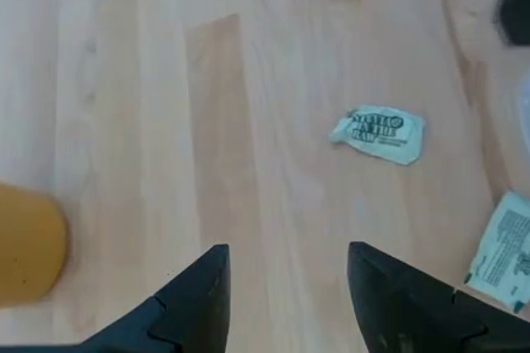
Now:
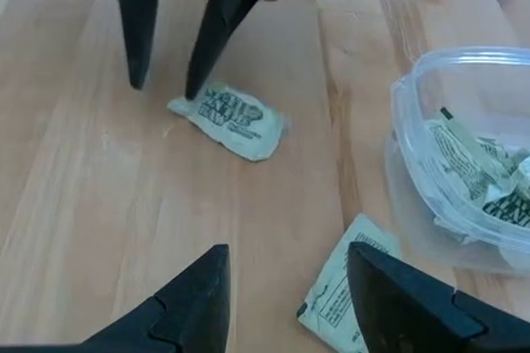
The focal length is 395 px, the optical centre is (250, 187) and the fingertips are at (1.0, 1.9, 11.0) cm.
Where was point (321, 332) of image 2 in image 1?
[486, 292]
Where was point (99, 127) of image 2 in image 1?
[288, 168]
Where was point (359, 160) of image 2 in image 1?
[502, 135]
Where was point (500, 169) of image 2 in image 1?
out of view
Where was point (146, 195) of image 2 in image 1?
[338, 211]
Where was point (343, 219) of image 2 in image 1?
[492, 198]
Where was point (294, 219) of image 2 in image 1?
[451, 206]
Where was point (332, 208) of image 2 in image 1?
[481, 189]
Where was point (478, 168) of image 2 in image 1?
out of view
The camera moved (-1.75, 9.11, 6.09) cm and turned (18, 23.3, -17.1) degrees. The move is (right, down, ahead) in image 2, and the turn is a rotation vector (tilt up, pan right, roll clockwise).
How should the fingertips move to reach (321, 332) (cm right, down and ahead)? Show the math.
Same point in image 1: (486, 292)
Lens distortion: small
With the camera's turn undone = (486, 292) rotated by (-18, -23.3, 17.1) degrees = (265, 463)
Shift in y = 463 - 332 = 131 px
Pixels from centre = 463 - 187 = 276 px
Depth = (focal length * move down - pixels from centre * move ahead) / shift = (395 * 9.11 - 276 * 6.09) / 131 = (3598.45 - 1680.84) / 131 = 1917.61 / 131 = 14.6 cm
Right of the camera = (x - centre x) * depth / focal length = (321 - 250) * 14.6 / 395 = 2.6 cm
Down from the camera = (y - centre y) * depth / focal length = (332 - 187) * 14.6 / 395 = 5.4 cm
Offset = (right, down, depth) - fingertips = (2.6, 5.4, 14.6) - (1.0, 1.9, 11.0) = (1.6, 3.5, 3.6) cm
Is that point where the fingertips would close? no
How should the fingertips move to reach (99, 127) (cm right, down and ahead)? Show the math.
Same point in image 1: (288, 168)
Lens distortion: small
With the camera's turn undone = (288, 168) rotated by (-18, -23.3, 17.1) degrees = (107, 284)
Shift in y = 284 - 127 = 157 px
Pixels from centre = 284 - 187 = 97 px
Depth = (focal length * move down - pixels from centre * move ahead) / shift = (395 * 9.11 - 97 * 6.09) / 157 = (3598.45 - 590.73) / 157 = 3007.72 / 157 = 19.2 cm
Right of the camera = (x - centre x) * depth / focal length = (99 - 250) * 19.2 / 395 = -7.3 cm
Down from the camera = (y - centre y) * depth / focal length = (127 - 187) * 19.2 / 395 = -2.9 cm
Offset = (right, down, depth) - fingertips = (-7.3, -2.9, 19.2) - (1.0, 1.9, 11.0) = (-8.3, -4.8, 8.2) cm
Is that point where the fingertips would close? no
